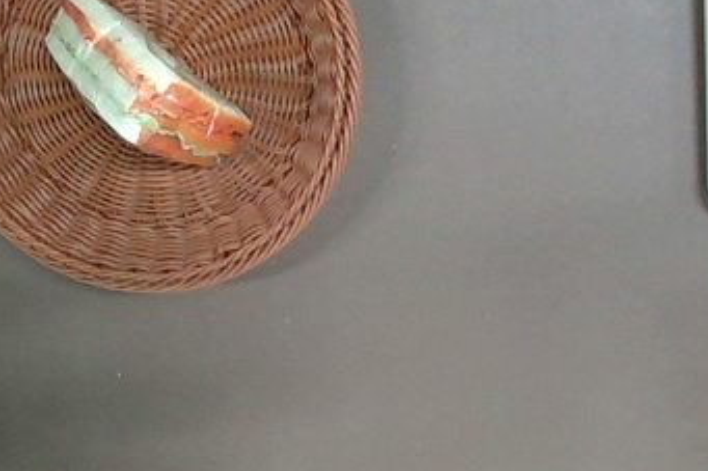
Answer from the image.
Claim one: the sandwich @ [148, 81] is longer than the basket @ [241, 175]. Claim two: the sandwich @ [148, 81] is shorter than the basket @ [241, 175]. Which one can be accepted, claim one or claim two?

claim two

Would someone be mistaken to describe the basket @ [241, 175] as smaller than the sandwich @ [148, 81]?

yes

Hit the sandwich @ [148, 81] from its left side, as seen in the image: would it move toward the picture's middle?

yes

